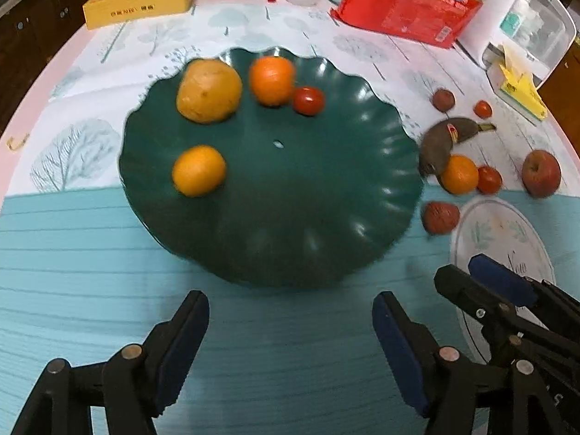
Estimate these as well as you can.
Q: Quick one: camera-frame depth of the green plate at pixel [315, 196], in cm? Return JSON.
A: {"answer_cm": 21.0}
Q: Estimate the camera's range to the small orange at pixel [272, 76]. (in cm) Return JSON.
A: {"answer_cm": 21.4}
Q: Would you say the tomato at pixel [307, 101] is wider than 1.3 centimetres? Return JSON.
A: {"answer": true}
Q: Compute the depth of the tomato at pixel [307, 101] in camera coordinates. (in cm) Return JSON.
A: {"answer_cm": 23.6}
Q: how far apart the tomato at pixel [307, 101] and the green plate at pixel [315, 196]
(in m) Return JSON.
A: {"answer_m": 0.092}
